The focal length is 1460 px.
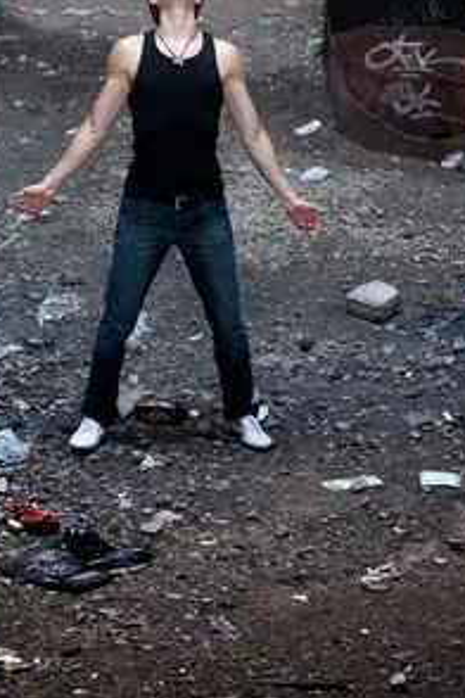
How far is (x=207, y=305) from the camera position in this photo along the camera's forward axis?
5.00 meters

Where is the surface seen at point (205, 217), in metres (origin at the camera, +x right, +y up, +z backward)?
(-0.09, 0.44, -4.86)

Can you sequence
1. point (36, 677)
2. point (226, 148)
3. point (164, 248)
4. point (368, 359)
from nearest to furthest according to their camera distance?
point (36, 677) → point (164, 248) → point (368, 359) → point (226, 148)

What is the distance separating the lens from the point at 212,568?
4491 mm

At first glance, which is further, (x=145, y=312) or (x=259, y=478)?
(x=145, y=312)

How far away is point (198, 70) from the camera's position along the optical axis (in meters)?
4.72

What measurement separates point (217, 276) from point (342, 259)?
197 cm

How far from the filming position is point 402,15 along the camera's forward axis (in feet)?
27.3

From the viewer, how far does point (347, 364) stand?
231 inches

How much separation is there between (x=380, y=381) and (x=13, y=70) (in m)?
4.03

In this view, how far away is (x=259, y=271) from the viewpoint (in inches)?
263

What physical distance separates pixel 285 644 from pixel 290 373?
184 centimetres

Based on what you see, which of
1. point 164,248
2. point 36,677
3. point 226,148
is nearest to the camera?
point 36,677

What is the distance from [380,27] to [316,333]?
2611 millimetres

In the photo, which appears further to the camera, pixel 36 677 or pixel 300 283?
pixel 300 283

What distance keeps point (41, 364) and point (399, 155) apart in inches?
115

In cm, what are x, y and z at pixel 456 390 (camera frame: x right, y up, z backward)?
(86, -16, -564)

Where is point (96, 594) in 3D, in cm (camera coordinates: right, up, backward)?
(-40, -72, -433)

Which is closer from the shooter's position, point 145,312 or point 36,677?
point 36,677

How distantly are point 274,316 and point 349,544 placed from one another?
1784mm

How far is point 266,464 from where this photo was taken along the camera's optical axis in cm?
514

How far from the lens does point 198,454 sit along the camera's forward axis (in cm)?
517

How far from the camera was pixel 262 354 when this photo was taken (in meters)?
5.93
